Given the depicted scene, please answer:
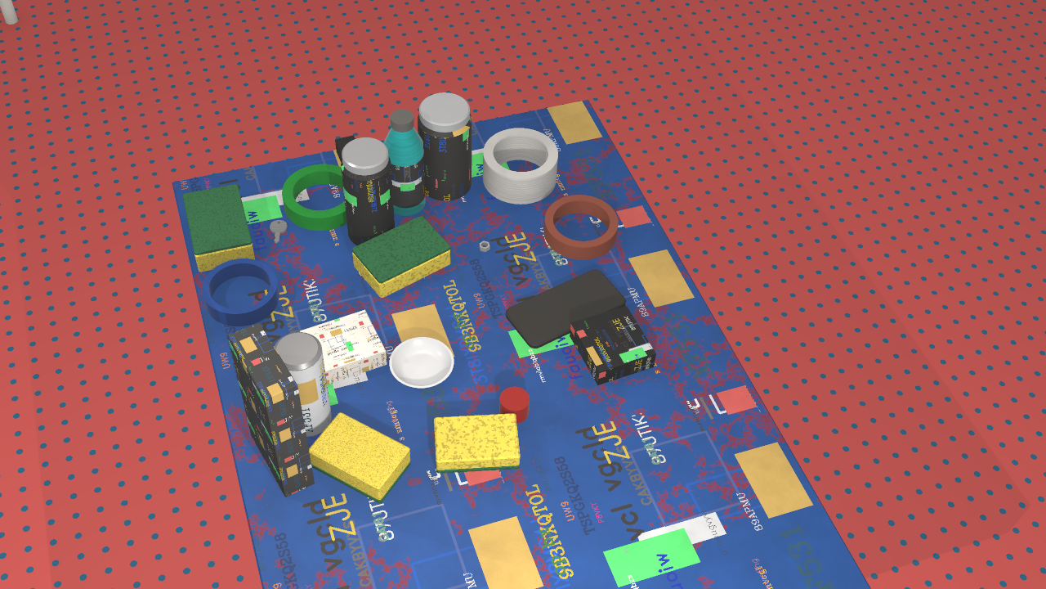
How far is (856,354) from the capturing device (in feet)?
7.465

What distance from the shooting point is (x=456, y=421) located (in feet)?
4.526

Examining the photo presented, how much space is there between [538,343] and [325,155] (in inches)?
17.73

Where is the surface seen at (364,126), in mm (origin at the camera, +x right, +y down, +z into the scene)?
(-349, -371, 2648)

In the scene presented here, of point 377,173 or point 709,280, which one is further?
point 709,280

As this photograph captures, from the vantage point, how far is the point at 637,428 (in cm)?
141.4

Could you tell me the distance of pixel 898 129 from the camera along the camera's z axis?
270.8 cm

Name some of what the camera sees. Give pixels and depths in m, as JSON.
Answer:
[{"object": "jar", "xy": [367, 189], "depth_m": 1.497}]

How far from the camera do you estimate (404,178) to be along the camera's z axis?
5.173ft

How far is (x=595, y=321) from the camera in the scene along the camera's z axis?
1.482 m

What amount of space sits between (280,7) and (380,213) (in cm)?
155.9

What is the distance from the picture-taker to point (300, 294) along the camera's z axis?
153.0 centimetres

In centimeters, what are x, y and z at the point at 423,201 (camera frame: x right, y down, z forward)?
(-13.5, -12.6, 163.3)

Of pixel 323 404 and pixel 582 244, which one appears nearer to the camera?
pixel 323 404

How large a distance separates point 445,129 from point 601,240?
24.9cm

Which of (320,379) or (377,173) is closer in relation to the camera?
(320,379)

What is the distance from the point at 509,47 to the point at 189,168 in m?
0.809

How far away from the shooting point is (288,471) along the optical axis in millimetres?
1303
